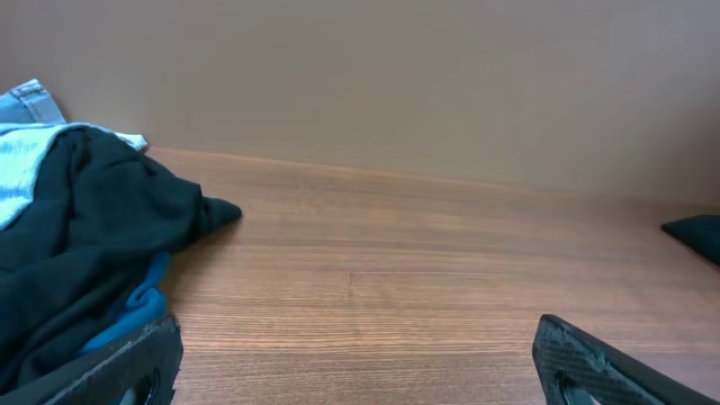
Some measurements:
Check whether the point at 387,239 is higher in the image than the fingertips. Yes.
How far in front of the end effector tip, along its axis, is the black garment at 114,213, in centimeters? 19.1 cm.
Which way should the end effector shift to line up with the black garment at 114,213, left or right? Left.
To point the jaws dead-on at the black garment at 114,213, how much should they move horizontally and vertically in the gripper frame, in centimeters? Left by 20.2 cm, down by 6.6 cm.
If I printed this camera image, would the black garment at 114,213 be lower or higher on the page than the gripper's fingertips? Higher.
